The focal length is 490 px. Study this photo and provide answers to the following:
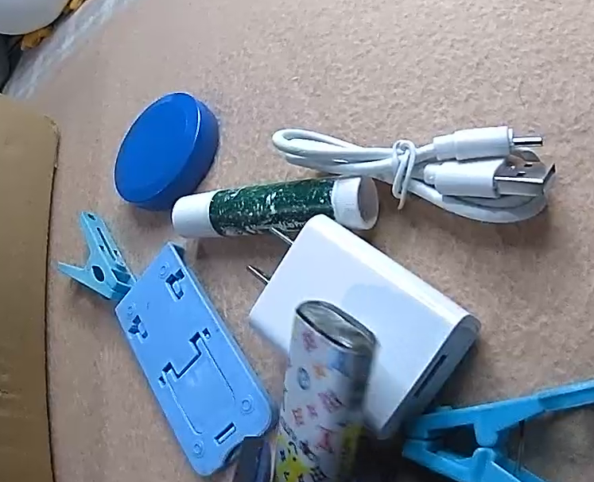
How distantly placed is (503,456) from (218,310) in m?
0.101

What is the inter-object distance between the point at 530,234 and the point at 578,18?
0.075 metres

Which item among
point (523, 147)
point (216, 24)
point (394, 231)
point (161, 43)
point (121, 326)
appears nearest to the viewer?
point (523, 147)

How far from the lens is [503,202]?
0.112 metres

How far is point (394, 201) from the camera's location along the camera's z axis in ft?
0.453

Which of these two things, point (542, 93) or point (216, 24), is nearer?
point (542, 93)

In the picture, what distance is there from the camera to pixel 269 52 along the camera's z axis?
0.621 feet

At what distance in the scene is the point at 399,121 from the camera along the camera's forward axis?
14.6 cm

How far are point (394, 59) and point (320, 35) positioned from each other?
3.7cm

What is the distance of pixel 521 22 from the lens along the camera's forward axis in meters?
0.133

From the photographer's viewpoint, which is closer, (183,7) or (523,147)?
(523,147)

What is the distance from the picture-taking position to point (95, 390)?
0.610 ft

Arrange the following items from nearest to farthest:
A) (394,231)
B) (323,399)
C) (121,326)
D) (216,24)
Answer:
(323,399)
(394,231)
(121,326)
(216,24)

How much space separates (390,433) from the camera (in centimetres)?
10.2

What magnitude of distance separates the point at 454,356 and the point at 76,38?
0.352 metres

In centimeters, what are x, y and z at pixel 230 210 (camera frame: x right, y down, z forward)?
(-2.0, -1.0, 15.1)

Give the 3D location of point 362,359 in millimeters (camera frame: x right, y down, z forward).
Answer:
(12, 22, 88)

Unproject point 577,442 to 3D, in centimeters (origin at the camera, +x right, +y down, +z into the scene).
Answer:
(6.5, 4.4, 9.2)

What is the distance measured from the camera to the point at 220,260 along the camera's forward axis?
0.548 ft

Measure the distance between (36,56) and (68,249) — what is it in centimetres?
25.4

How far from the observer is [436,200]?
0.399ft

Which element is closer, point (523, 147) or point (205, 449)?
point (523, 147)

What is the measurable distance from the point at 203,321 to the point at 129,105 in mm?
138
